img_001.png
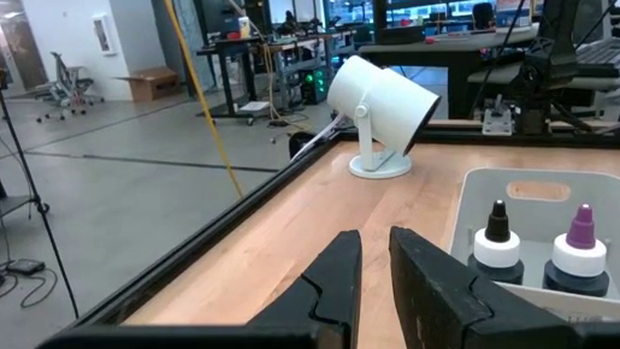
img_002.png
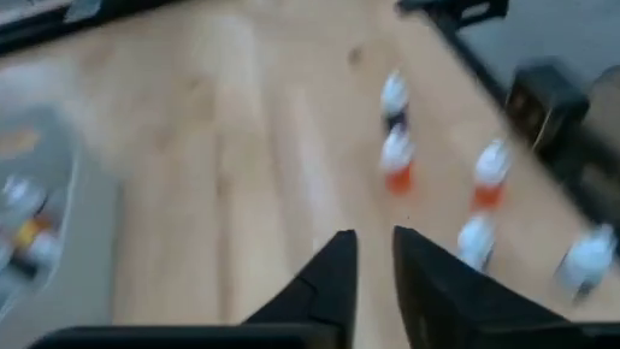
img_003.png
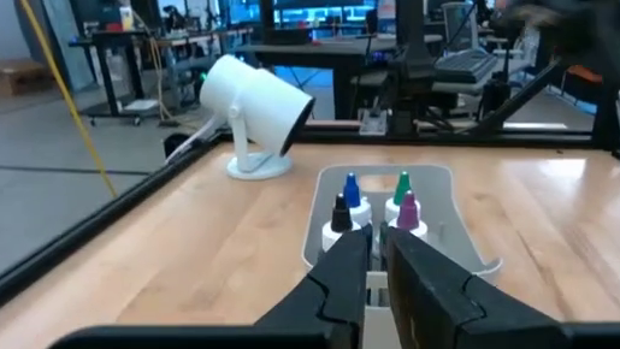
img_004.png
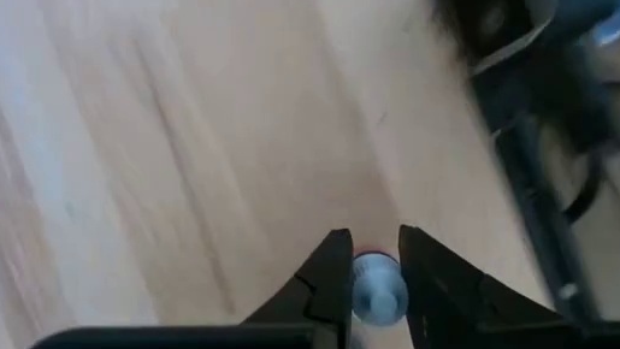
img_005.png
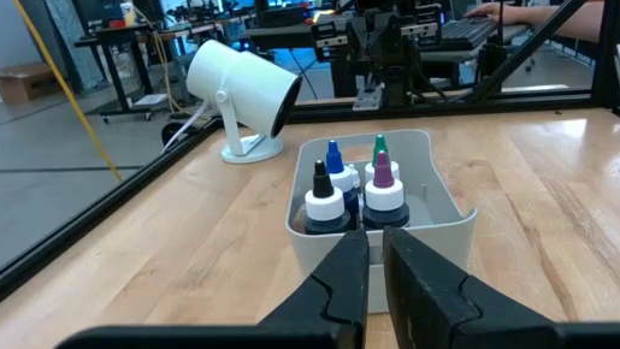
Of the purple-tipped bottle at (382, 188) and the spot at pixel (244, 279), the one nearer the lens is the purple-tipped bottle at (382, 188).
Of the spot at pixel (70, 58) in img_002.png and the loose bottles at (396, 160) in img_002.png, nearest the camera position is the loose bottles at (396, 160) in img_002.png.
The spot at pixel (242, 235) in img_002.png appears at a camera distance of 11.1 in.
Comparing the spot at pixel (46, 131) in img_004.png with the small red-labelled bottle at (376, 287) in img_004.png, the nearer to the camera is the small red-labelled bottle at (376, 287) in img_004.png.
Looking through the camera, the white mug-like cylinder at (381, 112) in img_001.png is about 22.6 in away.
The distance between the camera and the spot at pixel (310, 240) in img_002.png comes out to 10.5 in.
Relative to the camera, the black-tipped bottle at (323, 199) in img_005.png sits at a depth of 11.2 in.
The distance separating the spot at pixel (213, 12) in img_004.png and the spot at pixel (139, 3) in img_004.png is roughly 1.0 in.
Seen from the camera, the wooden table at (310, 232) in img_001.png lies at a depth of 19.0 in.
